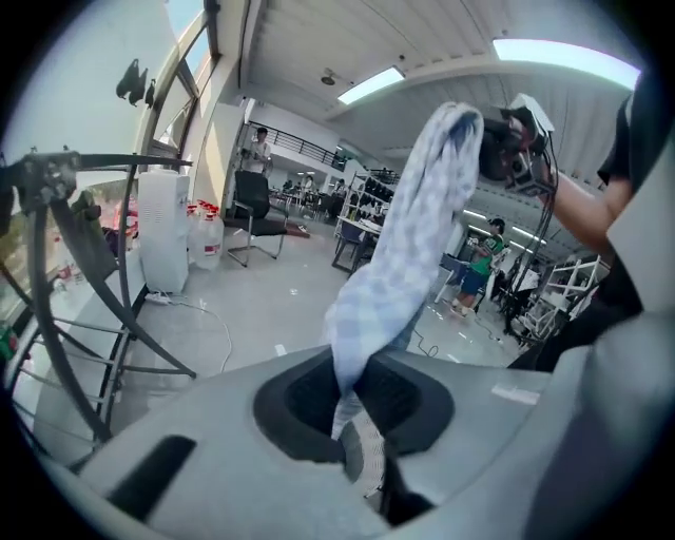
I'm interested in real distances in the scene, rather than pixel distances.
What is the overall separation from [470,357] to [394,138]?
4.295 m

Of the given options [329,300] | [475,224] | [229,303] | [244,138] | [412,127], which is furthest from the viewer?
[475,224]

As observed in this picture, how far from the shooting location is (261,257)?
6.170 ft

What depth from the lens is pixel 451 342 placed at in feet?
5.080

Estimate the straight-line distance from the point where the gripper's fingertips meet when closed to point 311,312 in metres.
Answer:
1.289

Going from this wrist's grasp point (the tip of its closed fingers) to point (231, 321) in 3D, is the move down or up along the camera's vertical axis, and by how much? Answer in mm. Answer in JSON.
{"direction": "down", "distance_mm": 319}

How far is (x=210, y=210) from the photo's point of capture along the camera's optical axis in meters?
1.344

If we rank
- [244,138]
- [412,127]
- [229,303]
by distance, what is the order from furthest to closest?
[412,127], [244,138], [229,303]

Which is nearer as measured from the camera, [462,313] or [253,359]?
[253,359]

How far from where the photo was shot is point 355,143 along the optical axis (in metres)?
3.570

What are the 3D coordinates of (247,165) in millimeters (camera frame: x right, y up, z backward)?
(-1735, 1860, -2375)

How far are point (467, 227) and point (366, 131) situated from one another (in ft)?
13.548

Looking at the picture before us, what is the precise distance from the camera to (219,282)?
120.2 cm

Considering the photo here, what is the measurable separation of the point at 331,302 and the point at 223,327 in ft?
3.218

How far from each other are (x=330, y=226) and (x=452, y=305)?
348.5cm

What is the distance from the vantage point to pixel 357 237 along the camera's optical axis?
104.00 inches

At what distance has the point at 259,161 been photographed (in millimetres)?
2453

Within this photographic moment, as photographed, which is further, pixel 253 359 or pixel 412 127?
pixel 412 127

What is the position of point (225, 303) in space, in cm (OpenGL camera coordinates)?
(-88.4, -27.9, -103.3)

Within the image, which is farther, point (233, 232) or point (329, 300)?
point (233, 232)

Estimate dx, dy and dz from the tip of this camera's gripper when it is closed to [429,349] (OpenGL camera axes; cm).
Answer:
(85.0, -76.4, -123.5)

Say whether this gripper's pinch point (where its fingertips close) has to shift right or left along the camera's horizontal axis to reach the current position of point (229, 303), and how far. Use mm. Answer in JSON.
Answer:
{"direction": "left", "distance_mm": 869}

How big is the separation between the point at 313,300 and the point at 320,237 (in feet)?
8.373

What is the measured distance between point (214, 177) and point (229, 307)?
5.932 ft

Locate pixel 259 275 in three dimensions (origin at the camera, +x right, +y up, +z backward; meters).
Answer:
(-0.847, -0.097, -1.535)

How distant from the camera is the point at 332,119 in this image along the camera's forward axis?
9.312 ft

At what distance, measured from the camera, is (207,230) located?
116.6 centimetres
